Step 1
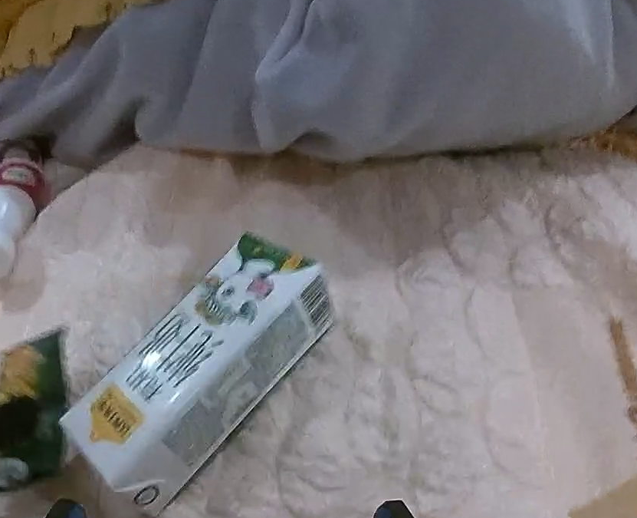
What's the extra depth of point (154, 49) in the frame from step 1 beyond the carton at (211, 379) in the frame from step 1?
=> 10.1 cm
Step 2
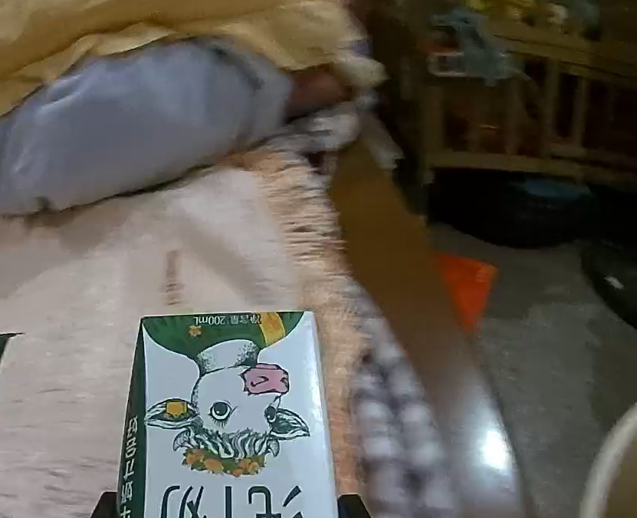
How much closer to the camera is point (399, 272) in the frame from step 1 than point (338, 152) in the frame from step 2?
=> 26.7 cm
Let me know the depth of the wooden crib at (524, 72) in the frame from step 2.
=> 91.2 cm
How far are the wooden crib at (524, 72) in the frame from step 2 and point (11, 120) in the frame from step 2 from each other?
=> 94.7 cm
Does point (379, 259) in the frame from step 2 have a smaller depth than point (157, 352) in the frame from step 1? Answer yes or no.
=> no
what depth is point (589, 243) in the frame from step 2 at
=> 113.6 cm
